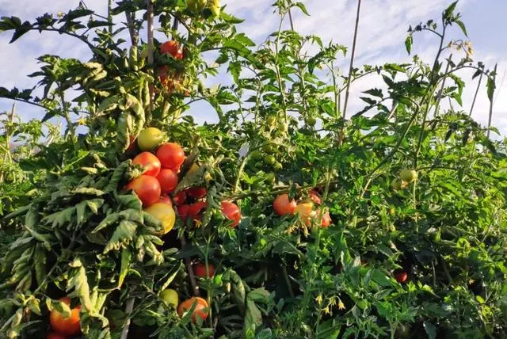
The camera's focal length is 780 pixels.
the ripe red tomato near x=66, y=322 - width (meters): 0.07
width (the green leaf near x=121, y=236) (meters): 0.04
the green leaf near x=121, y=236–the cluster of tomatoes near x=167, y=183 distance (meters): 0.23
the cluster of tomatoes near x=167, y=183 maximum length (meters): 0.27
